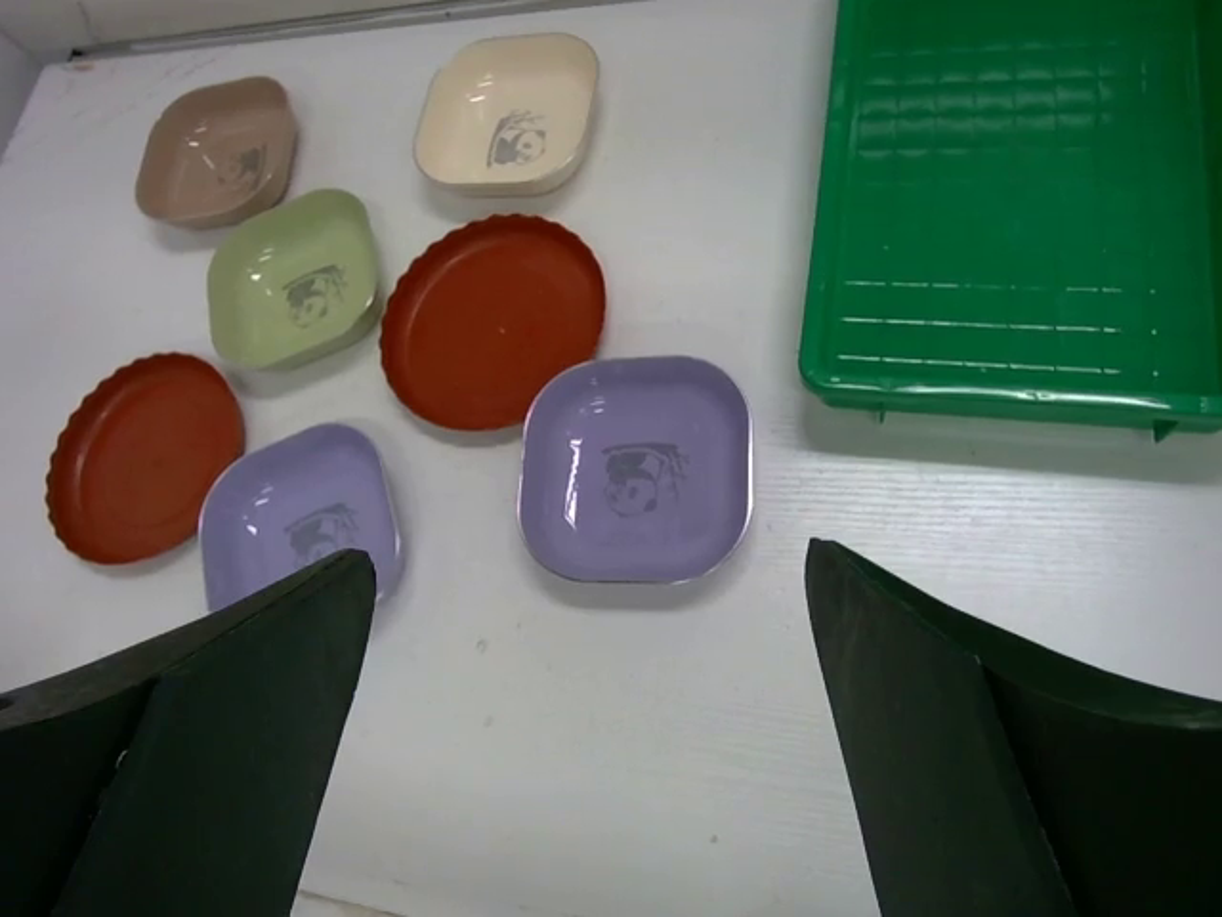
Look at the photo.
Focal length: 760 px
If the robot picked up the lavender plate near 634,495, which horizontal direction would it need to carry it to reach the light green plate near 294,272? Left
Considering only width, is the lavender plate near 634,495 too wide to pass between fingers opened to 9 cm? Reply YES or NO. YES
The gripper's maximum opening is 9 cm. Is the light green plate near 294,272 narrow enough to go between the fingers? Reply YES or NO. NO
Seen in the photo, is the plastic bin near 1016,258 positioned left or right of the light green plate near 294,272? Right
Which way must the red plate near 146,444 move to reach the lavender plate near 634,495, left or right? Right
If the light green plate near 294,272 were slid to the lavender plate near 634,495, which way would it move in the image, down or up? Down
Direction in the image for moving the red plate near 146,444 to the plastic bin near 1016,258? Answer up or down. Up
